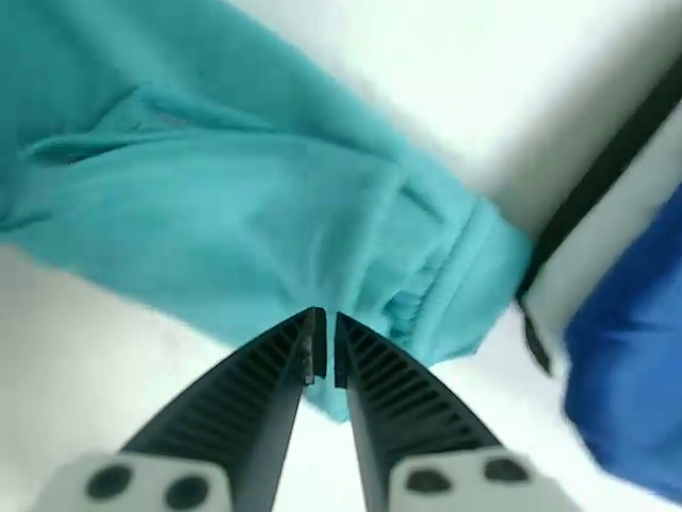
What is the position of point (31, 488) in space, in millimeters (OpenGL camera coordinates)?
(-162, -117, -241)

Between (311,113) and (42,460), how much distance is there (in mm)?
215

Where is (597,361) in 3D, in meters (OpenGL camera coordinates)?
(0.064, -0.027, -0.126)

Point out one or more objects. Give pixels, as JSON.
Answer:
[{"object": "teal shirt", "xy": [213, 193]}]

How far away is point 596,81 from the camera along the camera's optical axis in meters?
0.16

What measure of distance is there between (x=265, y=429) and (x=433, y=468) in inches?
1.26

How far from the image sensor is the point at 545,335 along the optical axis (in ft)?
0.51

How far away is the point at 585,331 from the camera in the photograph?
13.1cm

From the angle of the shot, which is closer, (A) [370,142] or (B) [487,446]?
(B) [487,446]

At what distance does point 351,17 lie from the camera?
151 millimetres

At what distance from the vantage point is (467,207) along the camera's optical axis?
0.16 m

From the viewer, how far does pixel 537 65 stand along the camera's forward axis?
0.512 feet

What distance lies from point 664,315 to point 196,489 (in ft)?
0.38

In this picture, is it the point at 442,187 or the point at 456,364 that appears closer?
the point at 442,187

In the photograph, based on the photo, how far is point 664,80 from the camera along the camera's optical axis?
15.5 centimetres

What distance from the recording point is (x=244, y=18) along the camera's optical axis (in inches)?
5.83

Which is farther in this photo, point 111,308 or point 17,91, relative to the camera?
point 111,308

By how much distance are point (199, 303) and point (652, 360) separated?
0.14 meters
